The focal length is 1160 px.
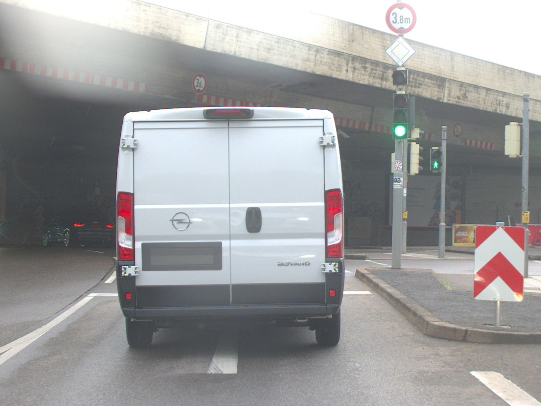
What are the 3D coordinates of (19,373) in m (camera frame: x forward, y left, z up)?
(9.39, 2.03, -1.36)

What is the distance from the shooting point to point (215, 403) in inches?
318

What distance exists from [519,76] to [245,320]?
1322 inches

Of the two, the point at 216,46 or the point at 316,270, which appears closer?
the point at 316,270

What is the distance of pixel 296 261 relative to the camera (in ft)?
32.4

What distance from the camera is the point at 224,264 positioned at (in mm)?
9889

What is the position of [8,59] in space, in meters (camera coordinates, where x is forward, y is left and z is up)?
(27.91, 6.30, 3.43)

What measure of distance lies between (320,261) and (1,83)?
76.5ft

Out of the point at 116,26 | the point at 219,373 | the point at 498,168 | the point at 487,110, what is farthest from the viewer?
the point at 498,168

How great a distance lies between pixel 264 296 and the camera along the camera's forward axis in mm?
9902

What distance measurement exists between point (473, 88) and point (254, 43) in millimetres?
11087

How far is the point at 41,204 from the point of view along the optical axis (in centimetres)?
5878

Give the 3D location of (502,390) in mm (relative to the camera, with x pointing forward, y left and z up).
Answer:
(8672, -1741, -1399)

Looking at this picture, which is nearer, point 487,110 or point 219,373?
point 219,373

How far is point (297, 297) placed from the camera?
32.4 feet

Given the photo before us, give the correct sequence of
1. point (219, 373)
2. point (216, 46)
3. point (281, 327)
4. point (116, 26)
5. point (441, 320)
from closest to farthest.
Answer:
point (219, 373), point (281, 327), point (441, 320), point (116, 26), point (216, 46)

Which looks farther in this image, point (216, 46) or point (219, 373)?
point (216, 46)

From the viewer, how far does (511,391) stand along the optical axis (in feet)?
28.4

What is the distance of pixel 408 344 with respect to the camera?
11597 millimetres

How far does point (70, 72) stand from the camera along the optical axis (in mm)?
29442

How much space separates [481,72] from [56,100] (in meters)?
14.4

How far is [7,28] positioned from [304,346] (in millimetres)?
19506

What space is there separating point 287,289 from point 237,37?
2098 cm
